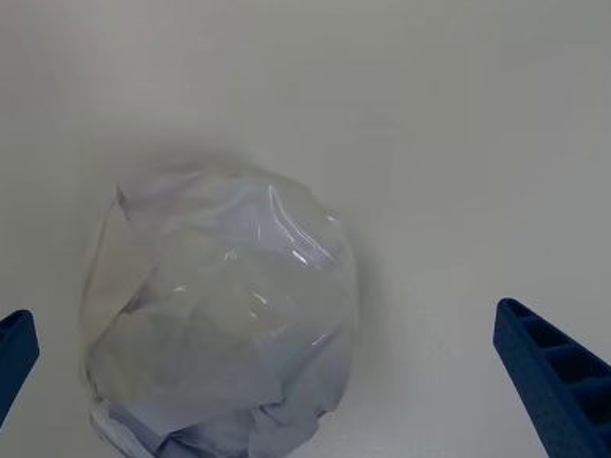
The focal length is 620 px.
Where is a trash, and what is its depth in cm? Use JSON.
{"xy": [203, 325], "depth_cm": 12.6}
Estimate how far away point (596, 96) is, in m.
0.218
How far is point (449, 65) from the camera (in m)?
0.215
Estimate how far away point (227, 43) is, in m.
0.210
